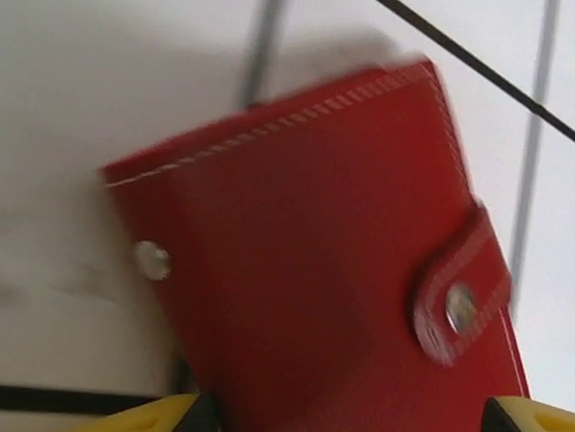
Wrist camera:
Input: Along the tool's pointing axis, how far past the tip is the red card holder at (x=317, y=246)?
Output: Roughly 0.8 inches.
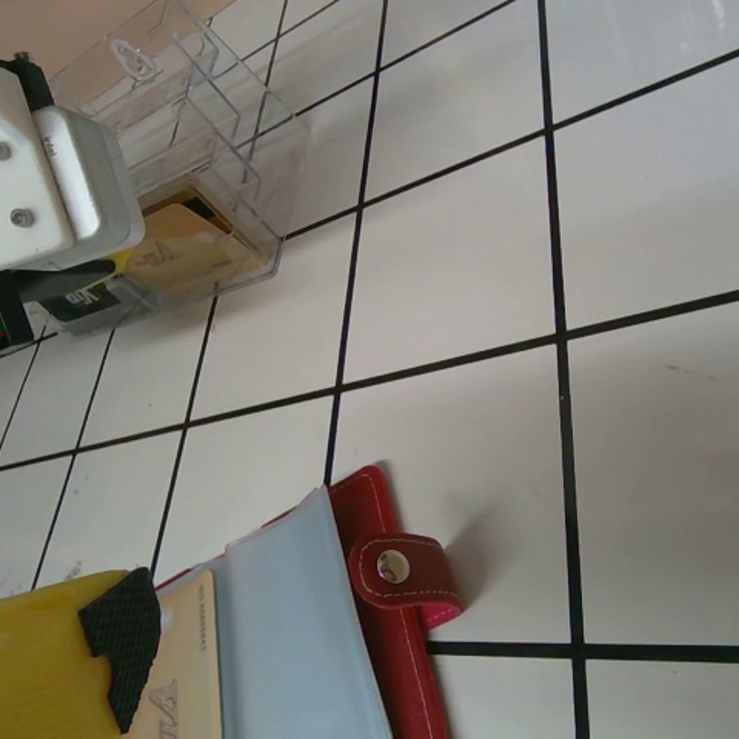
Input: Along the tool's pointing axis, how far past the tip is the gold card at (x=180, y=696)?
Output: Roughly 3.1 inches.
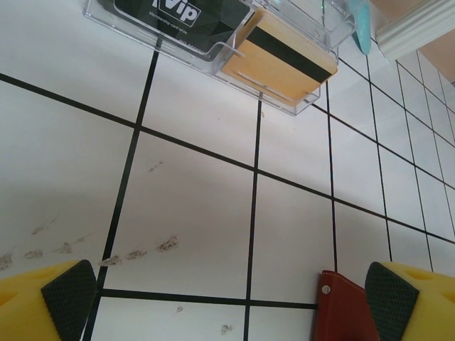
Input: Along the tool's pointing axis, how far past the tip is the red cover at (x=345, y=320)?
Output: Roughly 3.2 inches.
